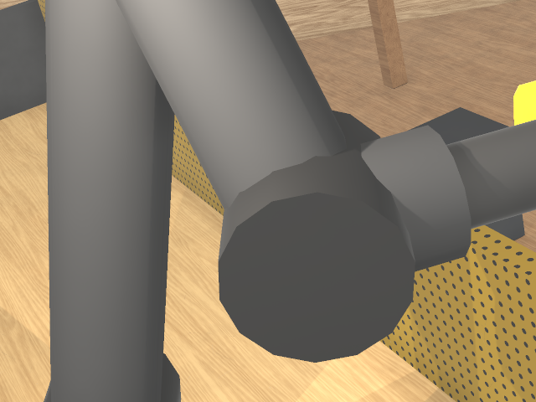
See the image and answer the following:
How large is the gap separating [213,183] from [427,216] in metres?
0.107

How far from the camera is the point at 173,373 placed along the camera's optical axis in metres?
0.717

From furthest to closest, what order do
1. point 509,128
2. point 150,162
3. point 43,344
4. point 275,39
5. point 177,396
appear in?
point 43,344 → point 177,396 → point 150,162 → point 509,128 → point 275,39

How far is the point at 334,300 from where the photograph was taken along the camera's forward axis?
1.578ft

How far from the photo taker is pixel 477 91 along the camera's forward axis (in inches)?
117.99

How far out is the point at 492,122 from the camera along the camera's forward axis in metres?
2.165

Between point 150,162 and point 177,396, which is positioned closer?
point 150,162

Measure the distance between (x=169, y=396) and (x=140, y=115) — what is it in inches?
9.04

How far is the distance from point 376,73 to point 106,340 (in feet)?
9.112

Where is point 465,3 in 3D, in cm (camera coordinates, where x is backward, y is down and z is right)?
(-363.1, -69.7, 69.7)

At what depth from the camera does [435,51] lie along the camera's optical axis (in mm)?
3357

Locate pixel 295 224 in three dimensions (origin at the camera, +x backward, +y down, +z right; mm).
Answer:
(-463, 11, 12)

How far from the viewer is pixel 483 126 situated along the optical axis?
84.95 inches

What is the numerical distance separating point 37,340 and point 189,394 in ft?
0.712

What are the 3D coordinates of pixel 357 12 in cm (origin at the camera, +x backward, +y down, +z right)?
(-369.2, -67.5, 32.0)

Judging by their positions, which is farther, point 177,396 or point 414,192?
point 177,396

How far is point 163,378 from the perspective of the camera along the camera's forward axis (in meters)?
0.697

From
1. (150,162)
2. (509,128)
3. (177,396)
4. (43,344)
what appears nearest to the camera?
(509,128)

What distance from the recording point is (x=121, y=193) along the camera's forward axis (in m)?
0.565

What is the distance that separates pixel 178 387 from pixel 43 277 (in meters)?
0.480

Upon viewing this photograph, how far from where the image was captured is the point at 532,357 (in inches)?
26.73

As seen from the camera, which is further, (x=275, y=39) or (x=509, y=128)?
(x=509, y=128)

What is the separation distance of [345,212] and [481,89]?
103.79 inches
